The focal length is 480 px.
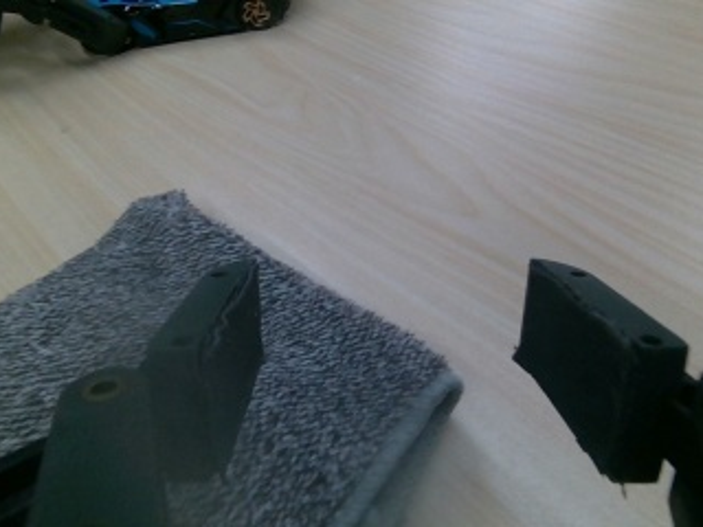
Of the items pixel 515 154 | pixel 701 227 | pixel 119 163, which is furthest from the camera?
pixel 119 163

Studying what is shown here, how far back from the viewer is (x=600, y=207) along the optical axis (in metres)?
0.195

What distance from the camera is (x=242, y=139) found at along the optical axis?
240mm

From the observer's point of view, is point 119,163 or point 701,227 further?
point 119,163

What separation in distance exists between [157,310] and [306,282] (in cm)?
5.2

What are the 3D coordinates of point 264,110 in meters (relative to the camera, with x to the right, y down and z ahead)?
(-0.046, -0.081, 0.253)

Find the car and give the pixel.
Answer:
(183, 16)

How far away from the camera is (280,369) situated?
0.147 meters

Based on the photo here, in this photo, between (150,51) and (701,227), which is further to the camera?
(150,51)

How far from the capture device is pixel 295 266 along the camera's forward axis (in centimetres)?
19.1

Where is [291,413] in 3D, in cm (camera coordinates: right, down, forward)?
(-1.7, 4.3, 13.8)

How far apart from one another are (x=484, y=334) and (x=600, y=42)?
0.196 meters

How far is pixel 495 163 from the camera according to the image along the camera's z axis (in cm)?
21.4

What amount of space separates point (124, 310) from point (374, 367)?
3.43 inches

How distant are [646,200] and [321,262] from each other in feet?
0.443

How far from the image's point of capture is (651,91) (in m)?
0.233

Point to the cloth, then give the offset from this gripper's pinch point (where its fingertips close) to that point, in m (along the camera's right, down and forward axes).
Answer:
[106, 330], offset (-0.090, 0.016, 0.045)

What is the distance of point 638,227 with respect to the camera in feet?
0.614

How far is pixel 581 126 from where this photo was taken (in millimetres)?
224
